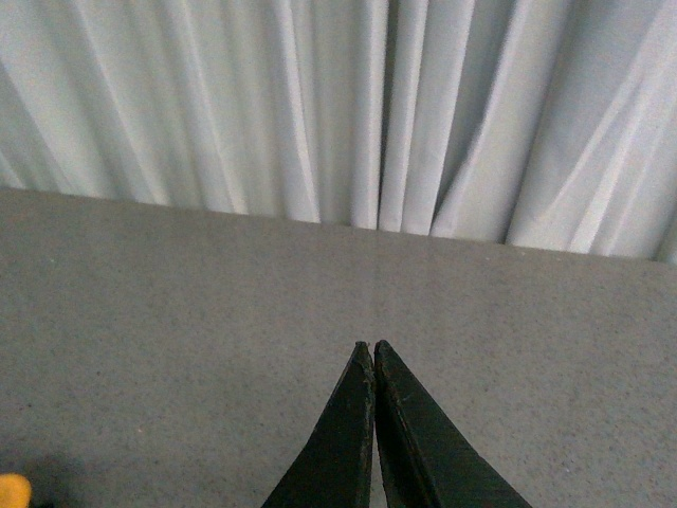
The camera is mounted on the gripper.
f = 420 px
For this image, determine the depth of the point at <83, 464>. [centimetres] 32.5 cm
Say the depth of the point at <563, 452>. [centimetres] 32.4 cm
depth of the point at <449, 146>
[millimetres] 505 mm
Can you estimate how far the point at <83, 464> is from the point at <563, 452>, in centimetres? 37.3 cm
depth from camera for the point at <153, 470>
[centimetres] 32.0 cm
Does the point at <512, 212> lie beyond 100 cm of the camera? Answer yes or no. no
